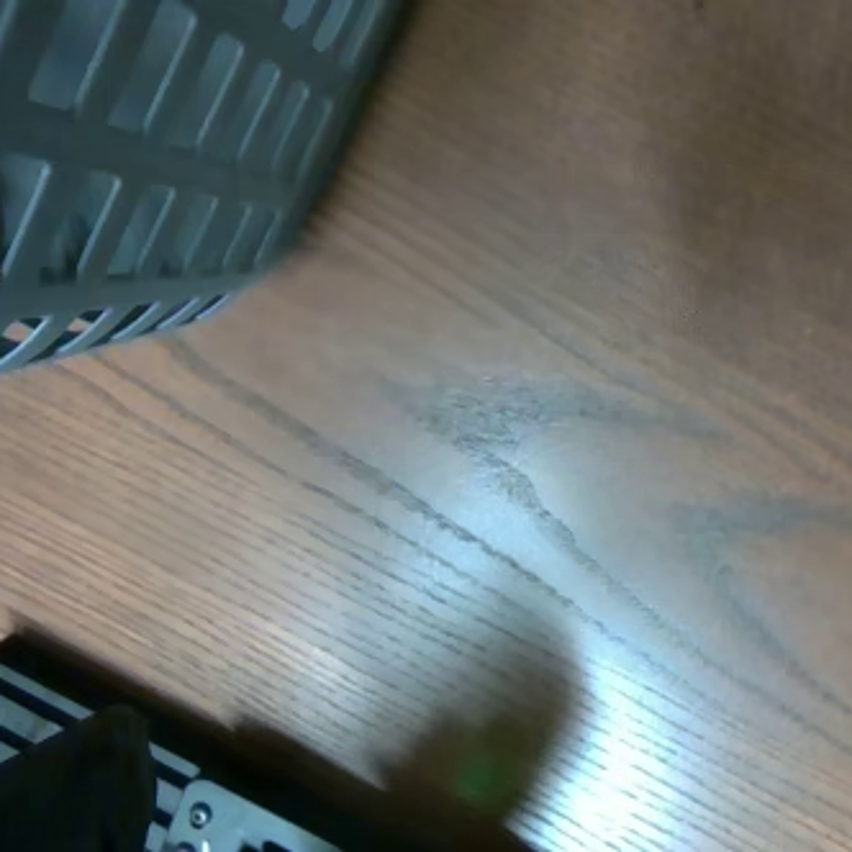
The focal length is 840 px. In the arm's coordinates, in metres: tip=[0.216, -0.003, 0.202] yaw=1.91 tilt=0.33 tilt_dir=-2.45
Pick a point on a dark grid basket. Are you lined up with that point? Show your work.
Dark grid basket: pixel (103, 170)
Spot straight below the gripper: (609, 466)
Gap right in the image ≈ -0.103 m
Gap up in the image ≈ 0.081 m
Image right, in the arm's axes = (cos(yaw), sin(yaw)) = (cos(1.91), sin(1.91)) = (-0.333, 0.943)
Image up, in the arm's axes = (-sin(yaw), cos(yaw)) = (-0.943, -0.333)
Move = gap right × image right + gap up × image up = -0.103 × (-0.333, 0.943) + 0.081 × (-0.943, -0.333) = (-0.042, -0.124) m
Target = tip + move = (0.216, -0.003) + (-0.042, -0.124) = (0.174, -0.127) m
Distance to move = √((-0.042)² + (-0.124)²) = 0.131 m
Lined up (within 0.02 m)? 0.131 ≥ 0.02, so no
